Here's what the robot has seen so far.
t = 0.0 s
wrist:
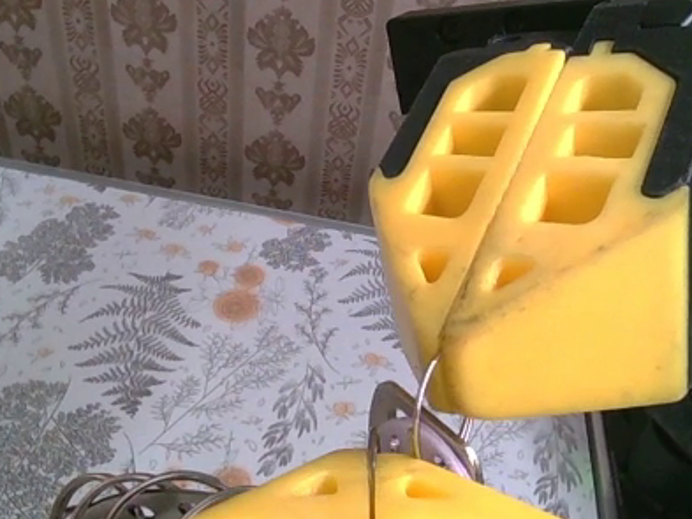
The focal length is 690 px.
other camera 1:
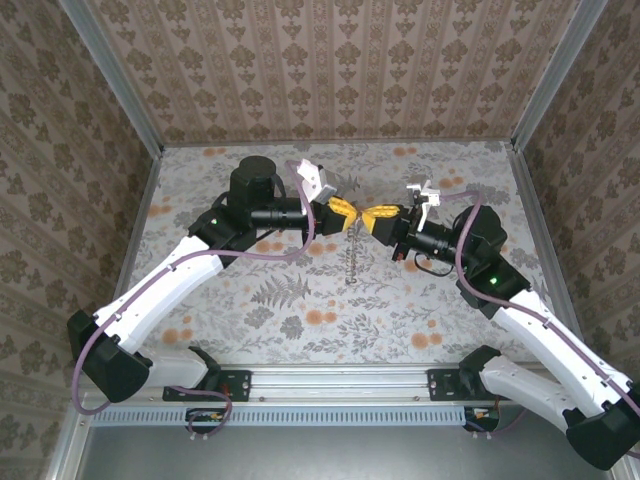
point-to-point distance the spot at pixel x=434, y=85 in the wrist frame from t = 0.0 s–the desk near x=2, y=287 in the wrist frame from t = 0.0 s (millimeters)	573
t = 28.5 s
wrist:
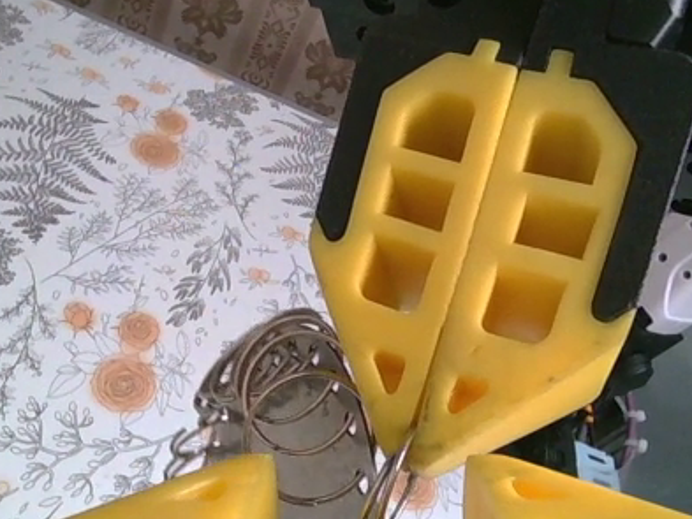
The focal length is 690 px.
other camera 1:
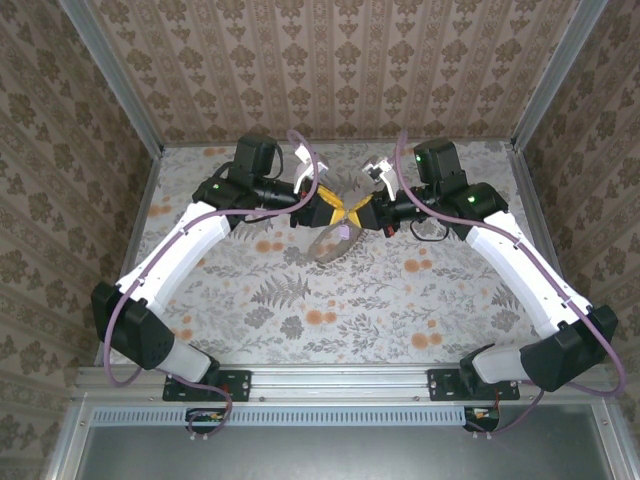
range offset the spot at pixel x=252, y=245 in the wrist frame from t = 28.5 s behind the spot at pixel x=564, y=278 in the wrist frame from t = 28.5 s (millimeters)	453
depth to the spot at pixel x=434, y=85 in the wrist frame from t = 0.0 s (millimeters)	126
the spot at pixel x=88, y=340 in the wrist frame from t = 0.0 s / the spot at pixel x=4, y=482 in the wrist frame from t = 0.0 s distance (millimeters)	132
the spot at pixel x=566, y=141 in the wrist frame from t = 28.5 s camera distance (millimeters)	103
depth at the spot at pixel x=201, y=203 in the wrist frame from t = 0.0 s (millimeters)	722
